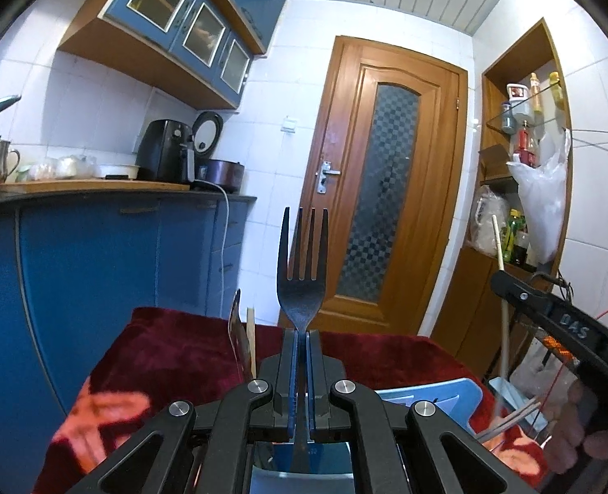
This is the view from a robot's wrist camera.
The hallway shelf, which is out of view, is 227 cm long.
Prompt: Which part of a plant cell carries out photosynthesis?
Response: The chloroplast

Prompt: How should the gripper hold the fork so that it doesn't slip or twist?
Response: Firmly by the handle, tines up

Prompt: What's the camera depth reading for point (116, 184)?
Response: 47.4cm

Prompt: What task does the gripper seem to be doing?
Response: It seems to be picking up a fork from a container or putting it in.

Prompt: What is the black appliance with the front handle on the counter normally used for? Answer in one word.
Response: Cooking

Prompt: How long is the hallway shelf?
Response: The hallway shelf is 227 cm long.

